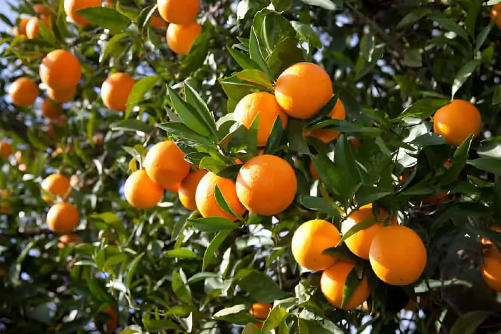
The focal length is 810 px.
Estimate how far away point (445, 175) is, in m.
1.054
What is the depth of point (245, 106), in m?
1.024
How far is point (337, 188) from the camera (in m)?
1.016
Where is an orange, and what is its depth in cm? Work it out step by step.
Location: (266, 185)
Endpoints: (240, 201), (292, 168)
Size in the image = sqrt((292 - 240)**2 + (201 - 168)**2) = 62 px
Physical size ~ 7.5 cm
Depth = focal length * physical size / size in the image = 810 * 7.5 / 62 = 98.0 cm
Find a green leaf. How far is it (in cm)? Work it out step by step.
Location: (105, 18)
Endpoints: (77, 11), (128, 25)
Size in the image = sqrt((128 - 77)**2 + (25 - 11)**2) = 53 px
Physical size ~ 8.7 cm
Depth = focal length * physical size / size in the image = 810 * 8.7 / 53 = 133.0 cm
